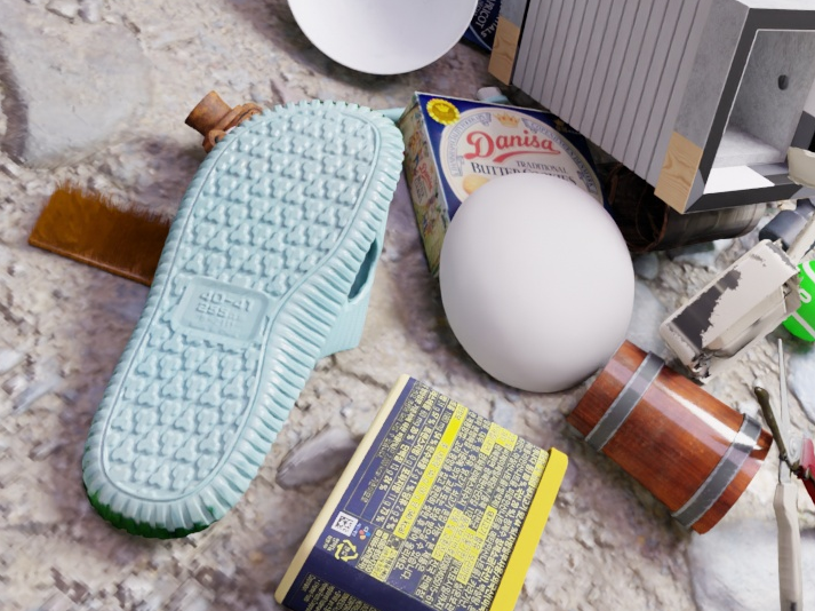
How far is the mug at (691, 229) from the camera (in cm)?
84.4
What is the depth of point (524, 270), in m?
0.670
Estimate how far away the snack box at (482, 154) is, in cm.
77.0
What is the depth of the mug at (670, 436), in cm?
68.9
